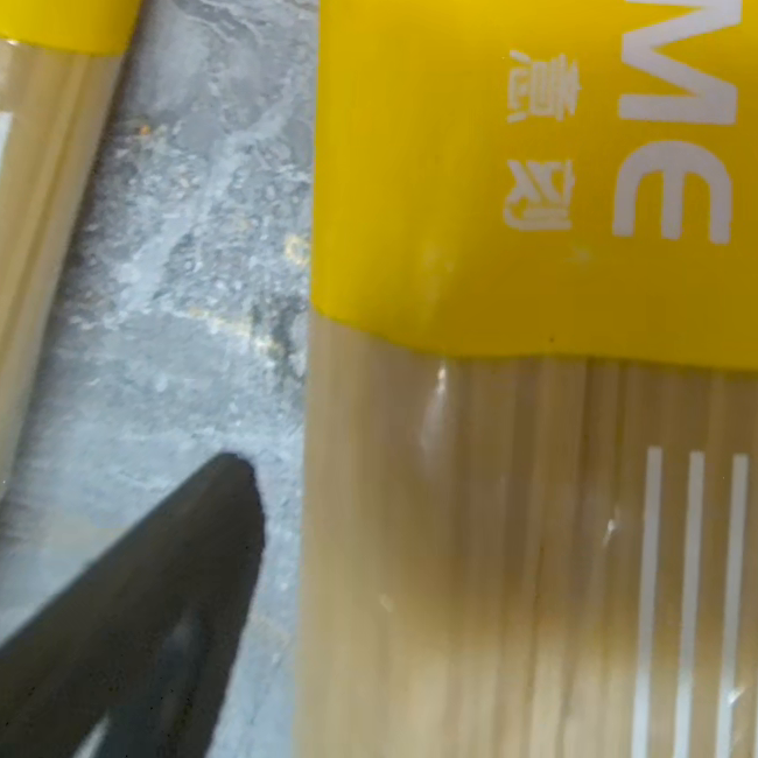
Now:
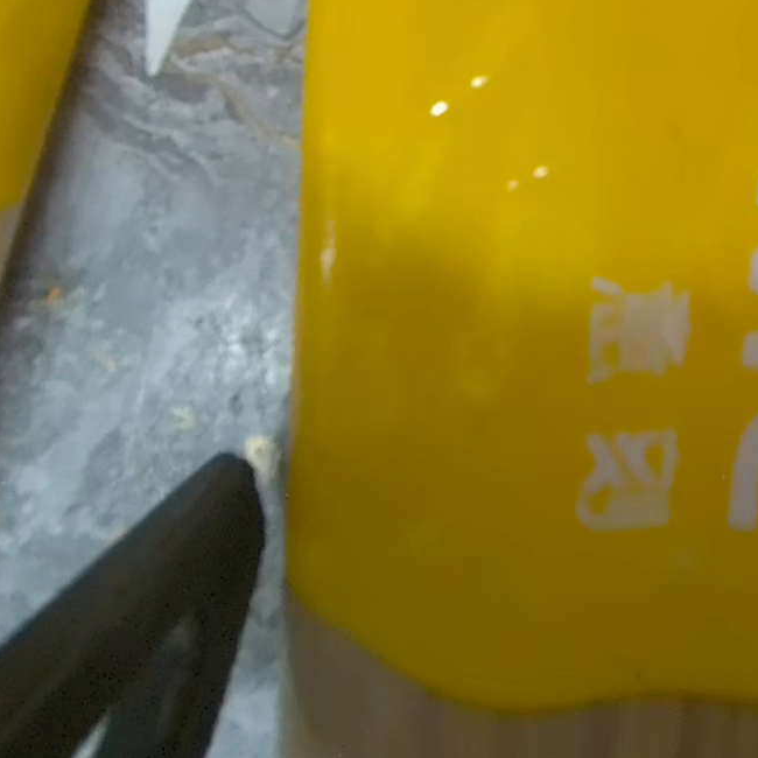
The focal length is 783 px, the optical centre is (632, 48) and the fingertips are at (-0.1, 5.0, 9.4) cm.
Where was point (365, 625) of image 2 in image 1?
[359, 310]
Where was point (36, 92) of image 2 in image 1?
out of view
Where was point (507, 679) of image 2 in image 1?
[459, 338]
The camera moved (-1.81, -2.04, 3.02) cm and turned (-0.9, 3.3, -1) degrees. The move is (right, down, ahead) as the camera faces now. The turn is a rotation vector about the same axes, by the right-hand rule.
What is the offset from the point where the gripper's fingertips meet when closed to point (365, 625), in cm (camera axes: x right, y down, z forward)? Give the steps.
Same point in image 1: (359, 310)
Lens distortion: small
With the camera's turn undone = (359, 310) rotated by (0.9, -3.3, 1) degrees = (304, 297)
Disparity in y = 297 - 625 = -328 px
Pixels from centre = 297 - 48 = 249 px
Depth = (focal length * move down - pixels from centre * move ahead) / disparity = (783 * (-2.04) - 249 * 3.02) / (-328) = (-1597.32 - 751.98) / (-328) = -2349.3 / (-328) = 7.2 cm
Right of the camera: about -2.4 cm
Down from the camera: about 5.0 cm
From the fingertips = (right, down, depth) - fingertips = (-2.4, 5.0, 7.2) - (-0.1, 5.0, 9.4) = (-2.3, 0.0, -2.2) cm
Between the fingers? maybe
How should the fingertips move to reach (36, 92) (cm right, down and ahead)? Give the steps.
Same point in image 1: out of view, so can't triangulate
Depth by eye: about 9.1 cm
Right of the camera = (x - centre x) * depth / focal length = (36 - 632) * 9.1 / 783 = -6.9 cm
Down from the camera = (y - centre y) * depth / focal length = (92 - 48) * 9.1 / 783 = 0.5 cm
From the fingertips = (right, down, depth) - fingertips = (-6.9, 0.5, 9.1) - (-0.1, 5.0, 9.4) = (-6.8, -4.5, -0.3) cm
Between the fingers? no
